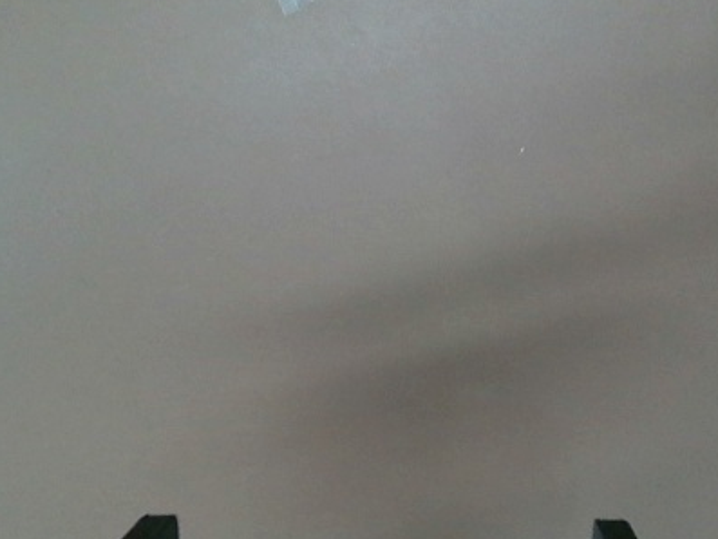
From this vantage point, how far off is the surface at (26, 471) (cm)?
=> 63.3 centimeters
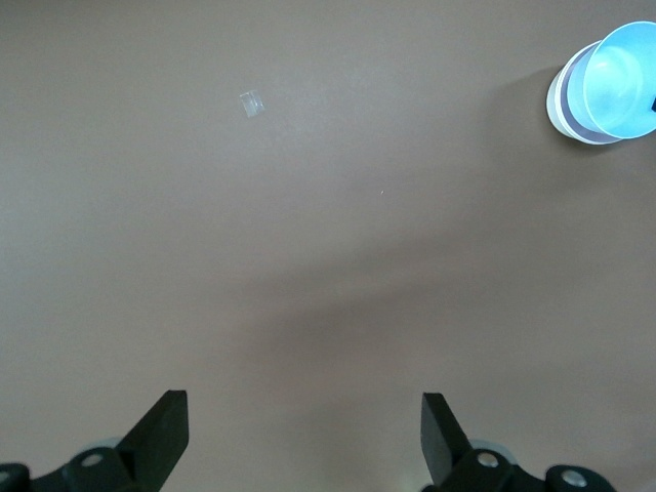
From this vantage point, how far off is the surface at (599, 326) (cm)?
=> 57.4 centimeters
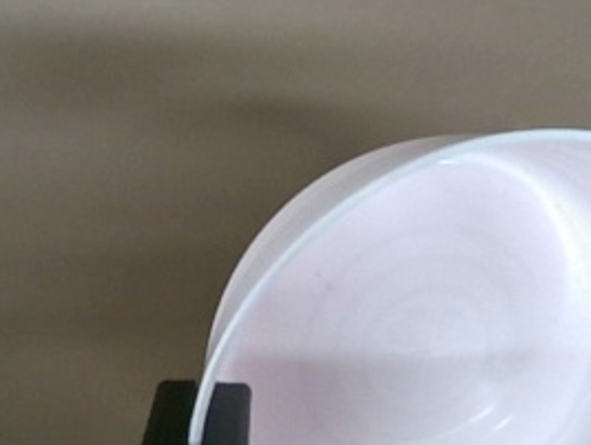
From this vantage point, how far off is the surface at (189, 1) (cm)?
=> 30.6 centimeters
